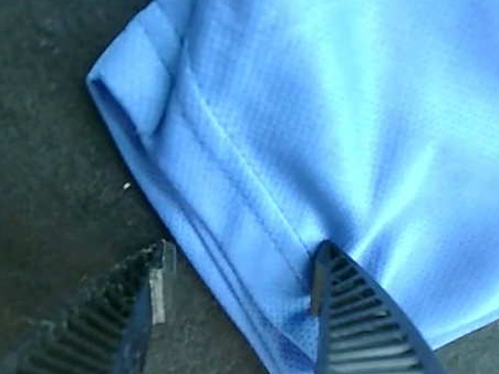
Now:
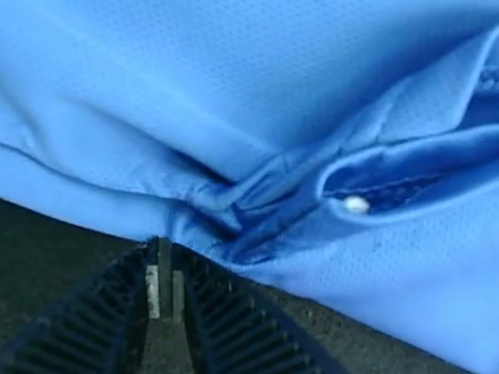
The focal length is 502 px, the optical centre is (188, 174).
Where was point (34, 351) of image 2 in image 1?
on the gripper
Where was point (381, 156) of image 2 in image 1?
out of view
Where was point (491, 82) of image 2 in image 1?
out of view
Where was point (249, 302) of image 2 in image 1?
on the gripper
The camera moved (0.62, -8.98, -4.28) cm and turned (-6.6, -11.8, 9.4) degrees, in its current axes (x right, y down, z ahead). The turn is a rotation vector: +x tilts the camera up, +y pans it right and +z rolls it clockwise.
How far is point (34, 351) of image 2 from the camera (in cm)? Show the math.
In image 1: it moves with the camera, so can't triangulate
Estimated depth ≈ 8.9 cm
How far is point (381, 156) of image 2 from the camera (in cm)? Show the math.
In image 1: out of view, so can't triangulate
Estimated depth ≈ 11.5 cm
